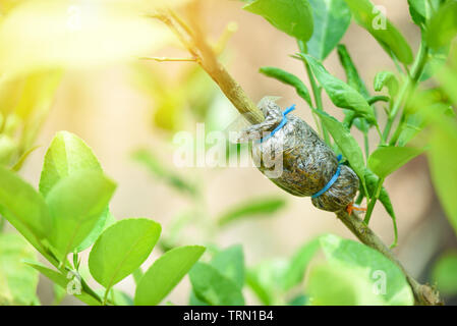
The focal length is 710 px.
**Question:** Now find how far the lime tree branch at (258, 117) is from the blue plastic tie at (331, 179). Tell me briefly.
**Answer:** It's about 76 mm.

**Question:** Using depth, how far is the green leaf at (67, 165) from the plastic wrap bundle at (300, 159)? Tell me briefly.
**Answer:** My estimate is 168 mm.

**Question:** Whats the length of the green leaf at (67, 165)
Tell me briefly.
**Answer:** Roughly 82 mm at its longest.

**Question:** Looking at the picture, what's the actual width of the plastic wrap bundle? Tell me briefly.
**Answer:** Around 46 mm, I'd say.

**Question:** How wide is the blue plastic tie at (331, 179) where the fingers would close on it? Tell me briefly.
**Answer:** The blue plastic tie at (331, 179): about 4 mm.

**Question:** What's the z-distance of the green leaf at (67, 165) from the camera? Tell me briefly.
**Answer:** It's 505 mm away.

**Question:** In the real world, how wide is the green leaf at (67, 165)? Tell me briefly.
**Answer:** Best guess: 44 mm.

